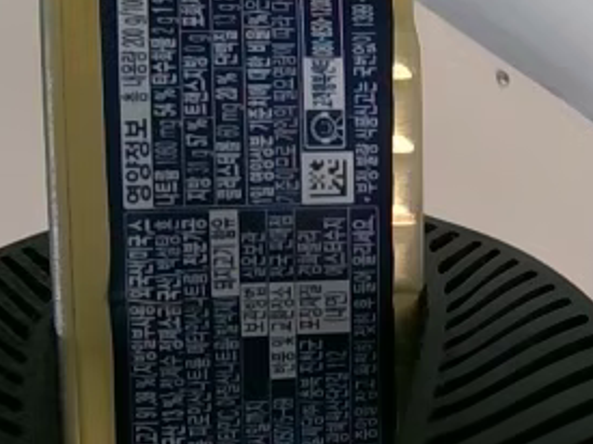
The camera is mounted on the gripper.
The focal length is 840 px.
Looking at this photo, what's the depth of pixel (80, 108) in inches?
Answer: 4.0 inches
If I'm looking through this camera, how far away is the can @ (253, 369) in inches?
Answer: 4.2 inches
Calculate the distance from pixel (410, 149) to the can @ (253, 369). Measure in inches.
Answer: 1.3 inches
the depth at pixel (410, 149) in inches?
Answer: 4.2 inches
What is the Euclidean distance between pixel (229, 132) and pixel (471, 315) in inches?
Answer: 1.5 inches
